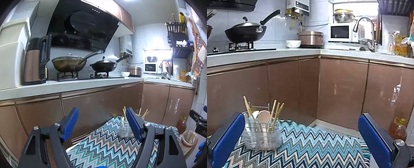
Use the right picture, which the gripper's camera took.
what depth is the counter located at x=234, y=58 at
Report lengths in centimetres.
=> 51.9 centimetres
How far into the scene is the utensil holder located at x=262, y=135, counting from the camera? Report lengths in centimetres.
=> 40.7 centimetres
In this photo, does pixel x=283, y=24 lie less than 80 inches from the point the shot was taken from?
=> Yes
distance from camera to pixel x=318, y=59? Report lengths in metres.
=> 1.187 metres
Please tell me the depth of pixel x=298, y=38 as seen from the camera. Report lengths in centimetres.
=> 159.4 centimetres
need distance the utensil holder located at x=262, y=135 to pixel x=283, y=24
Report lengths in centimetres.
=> 139.8 centimetres
